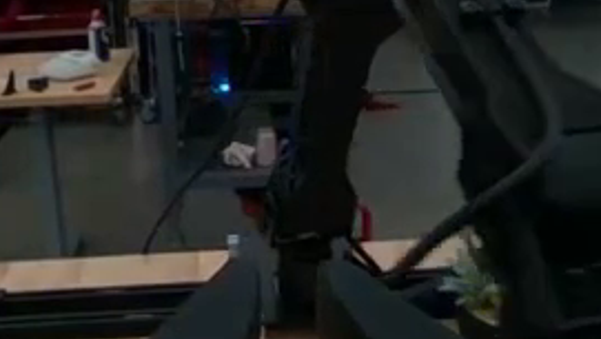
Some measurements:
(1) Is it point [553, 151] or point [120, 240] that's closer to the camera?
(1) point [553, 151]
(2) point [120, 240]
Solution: (1) point [553, 151]
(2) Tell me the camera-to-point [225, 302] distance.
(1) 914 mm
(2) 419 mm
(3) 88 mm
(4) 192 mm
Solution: (3) 88 mm
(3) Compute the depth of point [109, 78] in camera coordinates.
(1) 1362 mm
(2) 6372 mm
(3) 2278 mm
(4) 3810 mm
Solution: (3) 2278 mm
